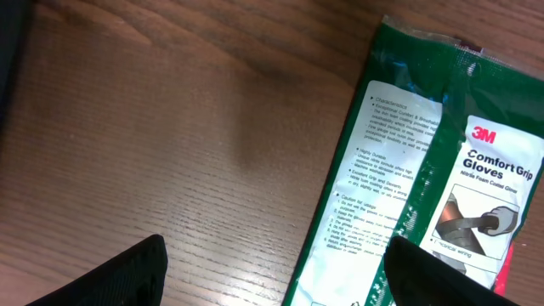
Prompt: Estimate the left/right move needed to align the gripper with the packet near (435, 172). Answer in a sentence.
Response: Centering the tool tip on the packet near (435, 172) calls for a sideways translation of 10.6 centimetres right.

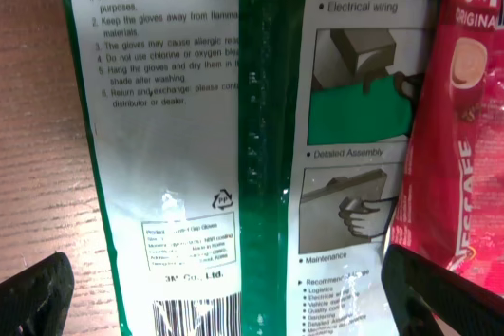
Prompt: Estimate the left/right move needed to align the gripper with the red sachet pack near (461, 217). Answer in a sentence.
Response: Centering the tool tip on the red sachet pack near (461, 217) calls for a sideways translation of 8.3 centimetres right.

